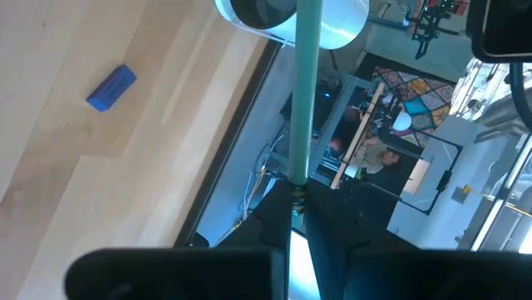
[INFO] width across the blue clip: 0.02 m
[INFO] length of the blue clip: 0.05 m
